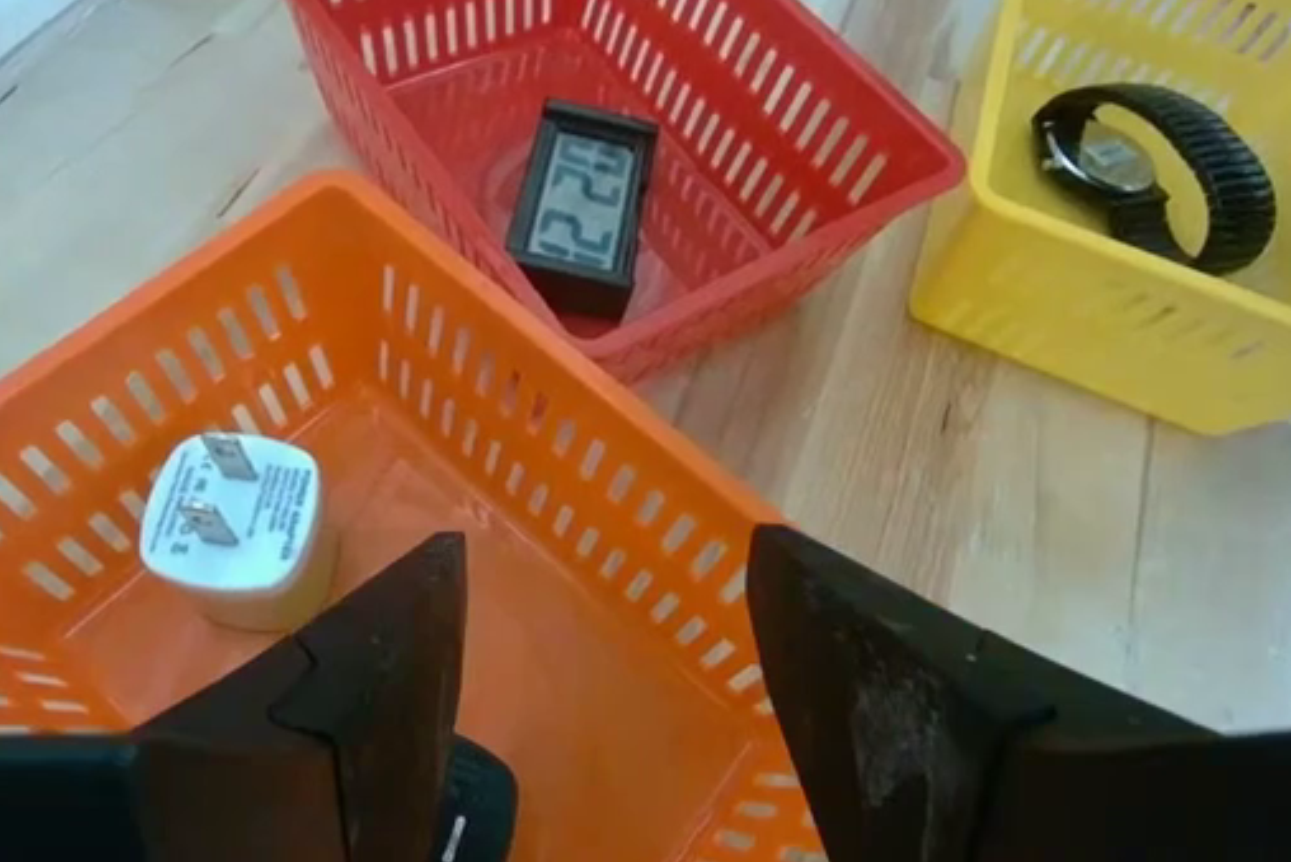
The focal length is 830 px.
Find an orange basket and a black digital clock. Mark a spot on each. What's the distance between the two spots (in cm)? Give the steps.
Orange basket: pixel (31, 497), depth ≈ 14.7 cm
Black digital clock: pixel (580, 204), depth ≈ 22.7 cm
Difference in the image plane ≈ 12.6 cm
Depth difference = 22.7 - 14.7 = 8.0 cm
Distance = √(difference in the image plane² + depth difference²) = √(12.6² + 8.0²) = 14.9 cm
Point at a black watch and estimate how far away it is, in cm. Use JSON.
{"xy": [1152, 171], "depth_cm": 25.8}
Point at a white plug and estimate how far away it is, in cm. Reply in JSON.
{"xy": [235, 530], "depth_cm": 15.2}
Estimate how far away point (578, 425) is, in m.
0.156
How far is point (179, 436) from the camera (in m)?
0.169
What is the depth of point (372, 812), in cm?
6.4
